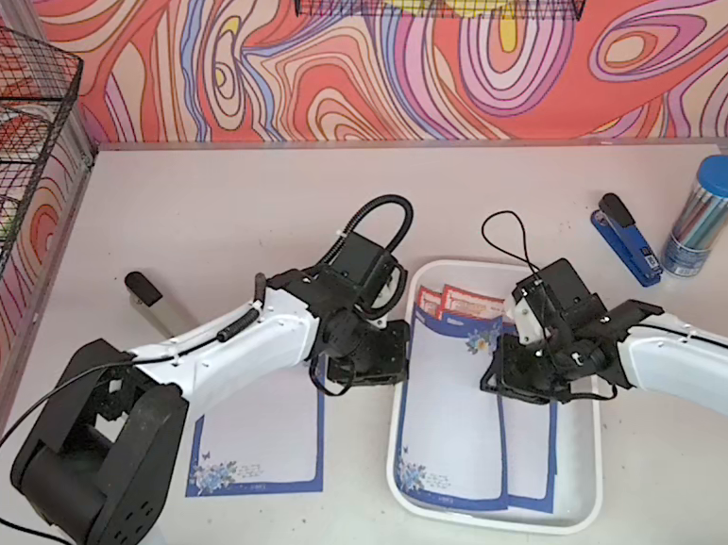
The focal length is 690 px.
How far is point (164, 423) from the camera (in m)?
0.454
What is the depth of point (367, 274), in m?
0.734
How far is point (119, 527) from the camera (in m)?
0.460
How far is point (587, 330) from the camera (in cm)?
67.4
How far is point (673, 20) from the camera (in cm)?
109.4
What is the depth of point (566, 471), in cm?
86.5
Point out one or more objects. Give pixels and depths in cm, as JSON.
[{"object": "blue floral stationery sheet", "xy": [252, 440], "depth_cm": 89.6}, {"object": "blue lidded pen tube", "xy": [722, 179], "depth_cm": 92.6}, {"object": "blue stapler", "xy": [635, 249], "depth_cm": 104.7}]
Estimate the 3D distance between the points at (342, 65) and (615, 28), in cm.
44.2
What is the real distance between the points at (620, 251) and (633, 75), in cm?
31.2
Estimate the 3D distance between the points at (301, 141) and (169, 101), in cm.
23.9
